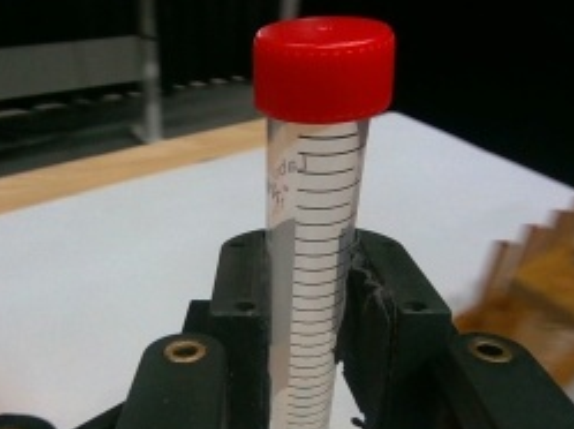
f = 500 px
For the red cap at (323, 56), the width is 17mm.
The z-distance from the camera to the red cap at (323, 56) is 58mm.
